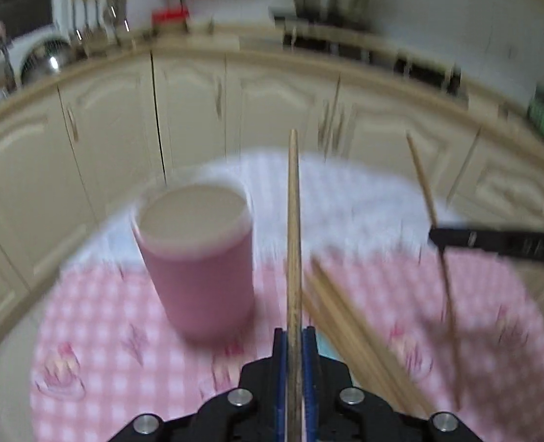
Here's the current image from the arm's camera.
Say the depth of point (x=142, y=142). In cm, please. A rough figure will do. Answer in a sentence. From where the picture was taken, point (x=142, y=142) is about 126 centimetres away.
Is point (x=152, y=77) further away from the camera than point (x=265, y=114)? yep
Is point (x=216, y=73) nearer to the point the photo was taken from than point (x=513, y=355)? nope
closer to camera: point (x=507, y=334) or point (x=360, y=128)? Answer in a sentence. When point (x=507, y=334) and point (x=360, y=128) are compared by distance to the camera, the closer is point (x=507, y=334).
